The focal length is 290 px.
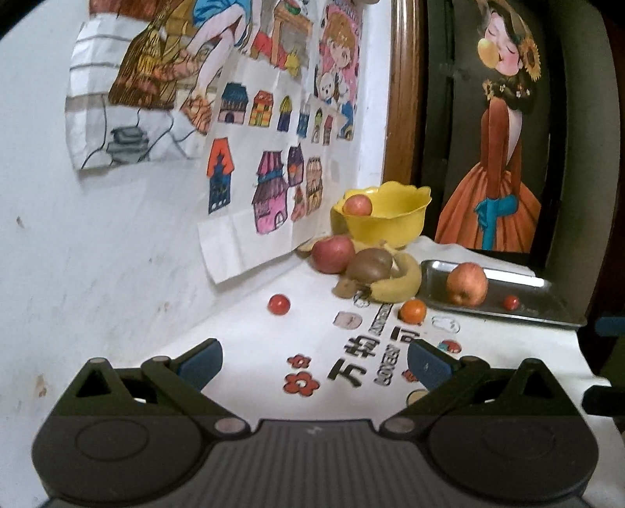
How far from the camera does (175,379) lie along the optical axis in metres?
0.08

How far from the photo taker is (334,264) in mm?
451

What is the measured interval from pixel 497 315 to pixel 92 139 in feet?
1.59

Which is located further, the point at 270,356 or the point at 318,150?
the point at 318,150

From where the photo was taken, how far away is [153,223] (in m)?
0.22

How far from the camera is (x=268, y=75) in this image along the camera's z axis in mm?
298

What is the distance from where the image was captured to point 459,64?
2.472ft

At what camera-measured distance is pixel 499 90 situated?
31.47 inches

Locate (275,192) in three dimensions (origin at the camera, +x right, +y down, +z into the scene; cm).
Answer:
(-5.5, -10.9, 38.7)

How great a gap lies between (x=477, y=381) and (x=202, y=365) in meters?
0.11

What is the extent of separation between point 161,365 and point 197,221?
213 mm

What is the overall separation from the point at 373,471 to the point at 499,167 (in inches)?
48.00

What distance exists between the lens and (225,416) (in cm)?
6.3

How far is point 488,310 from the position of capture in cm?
36.0

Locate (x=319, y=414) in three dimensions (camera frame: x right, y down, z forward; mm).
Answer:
(3, 111, 207)

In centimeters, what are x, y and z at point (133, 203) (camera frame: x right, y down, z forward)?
(-14.8, -5.5, 19.7)

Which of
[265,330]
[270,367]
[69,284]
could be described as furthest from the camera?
[265,330]

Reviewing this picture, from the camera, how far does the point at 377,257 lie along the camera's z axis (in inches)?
18.01

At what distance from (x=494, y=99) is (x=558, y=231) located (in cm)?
96.3

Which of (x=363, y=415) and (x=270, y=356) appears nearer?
(x=363, y=415)

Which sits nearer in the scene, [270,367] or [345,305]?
[270,367]

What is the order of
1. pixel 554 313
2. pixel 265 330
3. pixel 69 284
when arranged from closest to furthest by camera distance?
pixel 69 284 → pixel 265 330 → pixel 554 313

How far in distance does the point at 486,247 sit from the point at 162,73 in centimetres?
121.6
